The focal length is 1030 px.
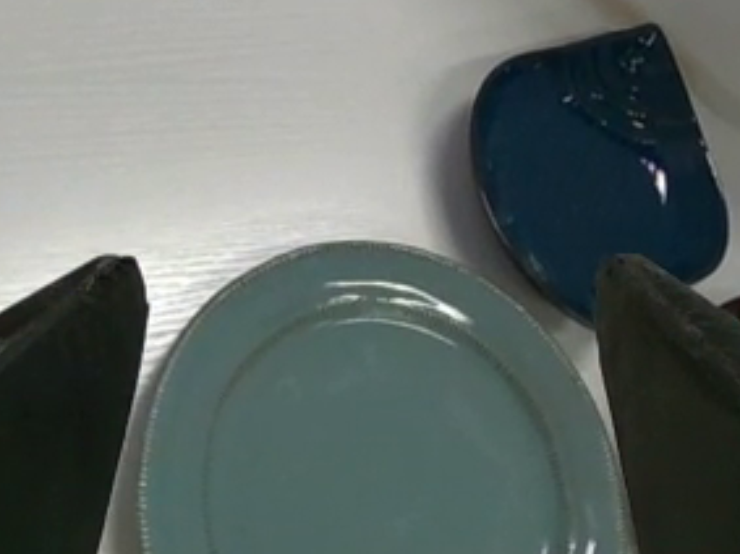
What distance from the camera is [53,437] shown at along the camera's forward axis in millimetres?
116

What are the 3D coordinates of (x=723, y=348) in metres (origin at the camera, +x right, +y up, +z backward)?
(0.035, -0.007, -0.103)

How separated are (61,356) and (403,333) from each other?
0.35 meters

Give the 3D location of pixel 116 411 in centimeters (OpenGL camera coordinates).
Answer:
(-3.4, -1.8, -14.1)

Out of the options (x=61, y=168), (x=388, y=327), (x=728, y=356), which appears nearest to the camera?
(x=728, y=356)

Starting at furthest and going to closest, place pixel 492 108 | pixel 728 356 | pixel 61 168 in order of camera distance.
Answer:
1. pixel 492 108
2. pixel 61 168
3. pixel 728 356

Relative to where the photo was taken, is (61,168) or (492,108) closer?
(61,168)

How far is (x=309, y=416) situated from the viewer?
0.44 metres

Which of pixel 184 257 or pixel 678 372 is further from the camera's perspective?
pixel 184 257

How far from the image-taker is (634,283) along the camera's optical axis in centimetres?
12.7

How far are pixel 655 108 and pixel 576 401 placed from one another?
0.626 ft

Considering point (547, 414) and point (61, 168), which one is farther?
point (547, 414)

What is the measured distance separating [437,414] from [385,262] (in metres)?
0.07

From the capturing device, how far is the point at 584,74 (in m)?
0.56

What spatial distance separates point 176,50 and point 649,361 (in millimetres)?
404

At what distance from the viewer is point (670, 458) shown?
0.11m

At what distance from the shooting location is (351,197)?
49.4 cm

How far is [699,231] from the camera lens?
549 mm

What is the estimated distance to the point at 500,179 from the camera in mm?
505

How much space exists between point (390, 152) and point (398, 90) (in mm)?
40

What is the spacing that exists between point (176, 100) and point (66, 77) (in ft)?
0.16

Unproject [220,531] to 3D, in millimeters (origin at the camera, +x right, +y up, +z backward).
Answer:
(-56, -96, -402)

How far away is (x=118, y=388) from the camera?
0.459 feet
